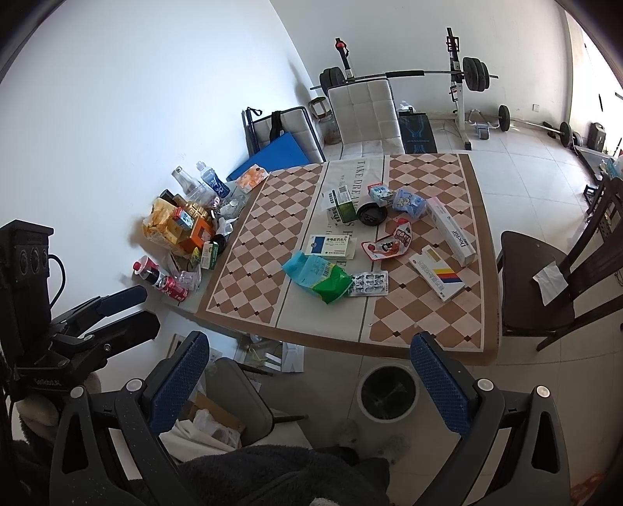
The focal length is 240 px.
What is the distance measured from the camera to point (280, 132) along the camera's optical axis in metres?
1.277

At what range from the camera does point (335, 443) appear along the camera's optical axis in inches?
37.52

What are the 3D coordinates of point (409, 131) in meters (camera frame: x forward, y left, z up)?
(1.766, -0.895, 1.181)

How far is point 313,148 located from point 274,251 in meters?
0.863

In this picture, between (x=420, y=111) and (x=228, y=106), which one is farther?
(x=420, y=111)

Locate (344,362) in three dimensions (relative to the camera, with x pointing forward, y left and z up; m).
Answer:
(1.174, -0.182, -0.513)

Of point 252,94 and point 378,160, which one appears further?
point 252,94

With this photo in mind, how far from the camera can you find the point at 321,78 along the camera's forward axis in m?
1.646

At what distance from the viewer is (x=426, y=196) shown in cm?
65.1

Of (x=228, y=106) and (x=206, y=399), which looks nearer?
(x=206, y=399)

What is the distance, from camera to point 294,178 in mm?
938

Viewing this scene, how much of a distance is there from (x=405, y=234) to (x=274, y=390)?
1.103 m

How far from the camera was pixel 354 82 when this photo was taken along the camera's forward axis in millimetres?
1133

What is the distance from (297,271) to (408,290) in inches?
11.57

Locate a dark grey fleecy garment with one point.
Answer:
(280, 475)

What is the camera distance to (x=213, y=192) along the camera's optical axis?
1.002m

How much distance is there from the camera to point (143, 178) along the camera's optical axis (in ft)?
2.564

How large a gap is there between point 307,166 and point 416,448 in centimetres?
138.2
